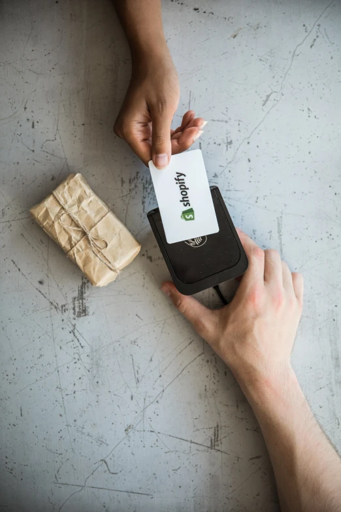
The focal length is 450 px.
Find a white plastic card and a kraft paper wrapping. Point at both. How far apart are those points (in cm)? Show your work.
White plastic card: pixel (184, 197), depth ≈ 45.3 cm
Kraft paper wrapping: pixel (87, 230), depth ≈ 47.2 cm
Offset across the image ≈ 10.6 cm
Depth offset = 47.2 − 45.3 = 1.9 cm
Total distance = √(offset across the image² + depth offset²) = √(10.6² + 1.9²) = 10.8 cm
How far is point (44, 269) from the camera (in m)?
0.508
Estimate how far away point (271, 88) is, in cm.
52.0
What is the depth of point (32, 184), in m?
0.512
